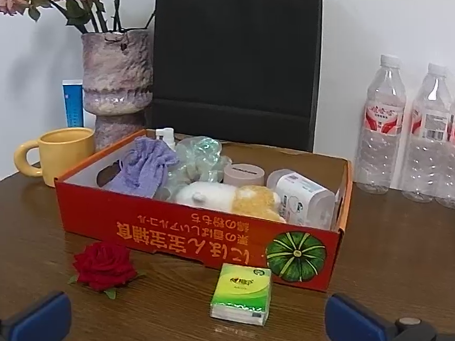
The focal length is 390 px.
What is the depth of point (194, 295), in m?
0.370
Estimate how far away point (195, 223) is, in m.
0.390
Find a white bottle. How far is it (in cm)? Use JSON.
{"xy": [298, 195], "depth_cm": 44.3}
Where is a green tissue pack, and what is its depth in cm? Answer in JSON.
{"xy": [241, 293], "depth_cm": 34.2}
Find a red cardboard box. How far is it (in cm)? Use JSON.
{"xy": [147, 232], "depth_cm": 41.9}
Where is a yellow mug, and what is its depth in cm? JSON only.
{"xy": [61, 156], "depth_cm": 57.6}
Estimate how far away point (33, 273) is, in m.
0.395
